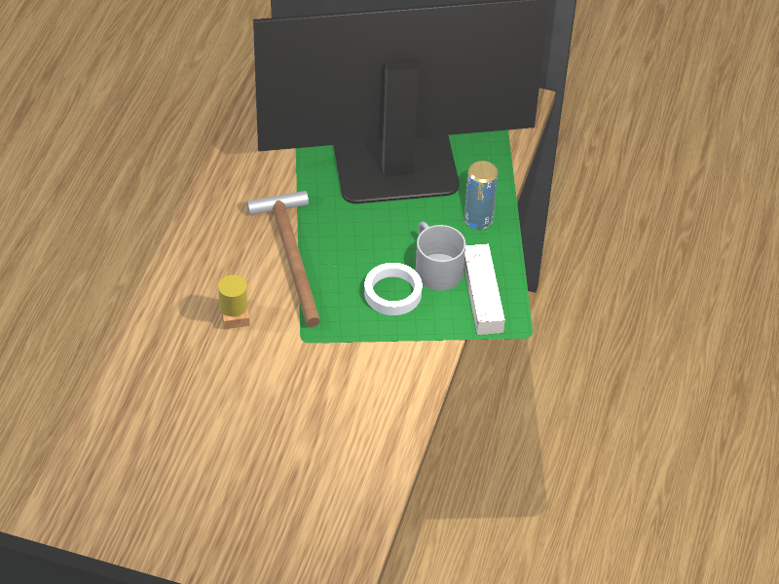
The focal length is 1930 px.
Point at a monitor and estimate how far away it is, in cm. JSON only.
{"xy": [397, 88], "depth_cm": 341.8}
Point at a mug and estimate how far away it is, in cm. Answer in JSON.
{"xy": [439, 256], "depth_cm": 347.8}
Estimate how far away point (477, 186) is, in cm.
343.5
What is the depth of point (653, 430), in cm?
404.3
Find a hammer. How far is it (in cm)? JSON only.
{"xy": [290, 245], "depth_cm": 345.6}
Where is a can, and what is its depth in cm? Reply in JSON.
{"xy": [480, 195], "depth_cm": 345.0}
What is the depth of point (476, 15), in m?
3.346
